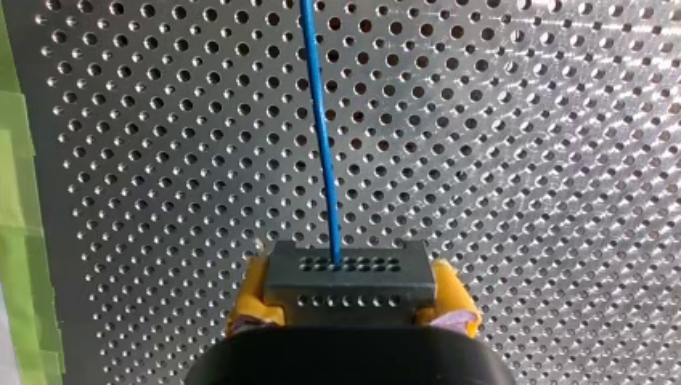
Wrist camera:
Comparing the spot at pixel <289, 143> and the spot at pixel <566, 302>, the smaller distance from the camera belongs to the spot at pixel <289, 143>.
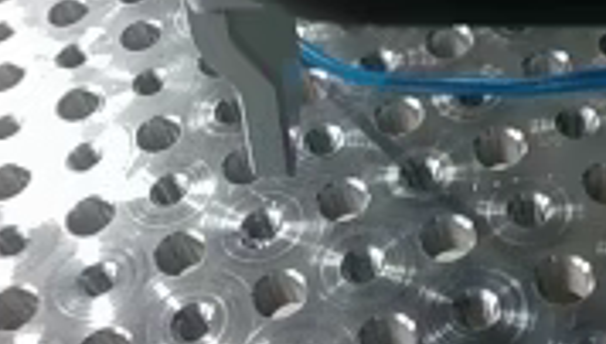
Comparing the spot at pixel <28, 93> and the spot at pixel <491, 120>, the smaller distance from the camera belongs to the spot at pixel <491, 120>.
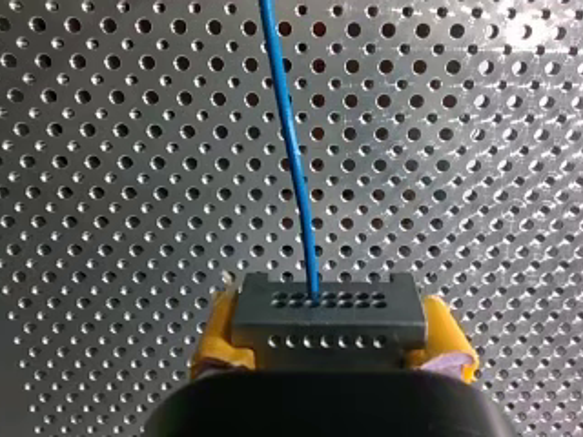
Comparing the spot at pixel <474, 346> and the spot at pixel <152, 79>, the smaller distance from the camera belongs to the spot at pixel <152, 79>.
